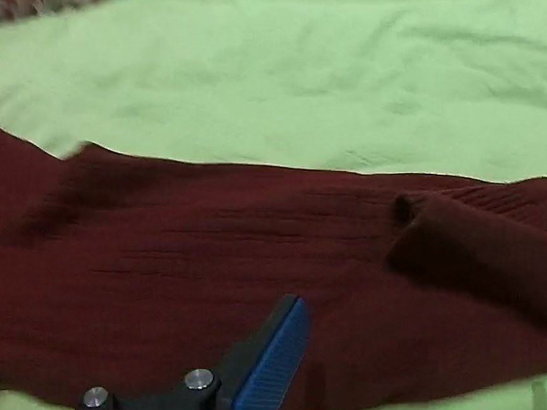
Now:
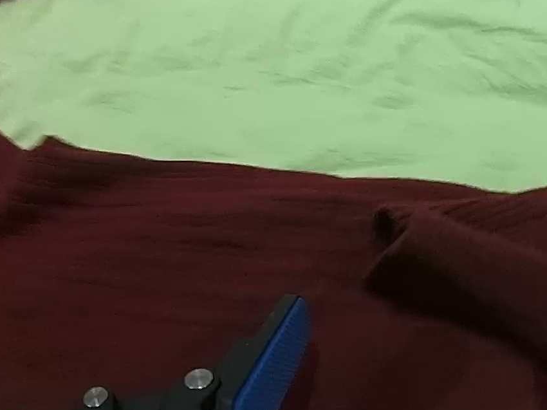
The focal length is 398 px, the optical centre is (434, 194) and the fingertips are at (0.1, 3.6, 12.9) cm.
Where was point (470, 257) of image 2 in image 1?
[477, 233]
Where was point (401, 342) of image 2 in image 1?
[418, 311]
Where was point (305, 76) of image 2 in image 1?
[321, 87]
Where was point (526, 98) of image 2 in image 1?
[522, 101]
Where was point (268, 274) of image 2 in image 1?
[299, 257]
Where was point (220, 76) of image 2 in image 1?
[243, 89]
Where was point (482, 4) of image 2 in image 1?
[479, 16]
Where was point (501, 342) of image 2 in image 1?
[509, 307]
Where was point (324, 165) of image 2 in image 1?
[344, 164]
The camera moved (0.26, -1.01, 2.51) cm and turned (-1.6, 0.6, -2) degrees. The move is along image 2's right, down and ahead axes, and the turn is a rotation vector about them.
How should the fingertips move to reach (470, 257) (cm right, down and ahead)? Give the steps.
Match in image 1: (477, 233)
Lens distortion: small
With the camera's turn undone = (477, 233) rotated by (1.6, -0.6, 2) degrees = (472, 223)
Disparity in y = 223 - 257 = -34 px
Pixels from centre = 223 - 194 = 29 px
Depth = (focal length · move down - pixels from centre · move ahead) / disparity = (398 · (-1.01) - 29 · 2.51) / (-34) = (-401.98 - 72.79) / (-34) = -474.77 / (-34) = 14.0 cm
Right of the camera = (x - centre x) · depth / focal length = (470 - 434) · 14.0 / 398 = 1.3 cm
Down from the camera = (y - centre y) · depth / focal length = (257 - 194) · 14.0 / 398 = 2.2 cm
Offset = (right, down, depth) - fingertips = (1.3, 2.2, 14.0) - (0.1, 3.6, 12.9) = (1.2, -1.4, 1.1) cm
Is that point where the fingertips would close? maybe
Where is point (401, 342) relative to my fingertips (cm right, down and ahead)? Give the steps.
Match in image 1: (418, 311)
Lens distortion: too large to triangulate
Depth ≈ 13.6 cm
Right of the camera ≈ -1.2 cm
Down from the camera ≈ 5.3 cm
Offset = (right, down, depth) - fingertips = (-1.2, 5.3, 13.6) - (0.1, 3.6, 12.9) = (-1.3, 1.7, 0.7) cm
Is that point where the fingertips would close? no
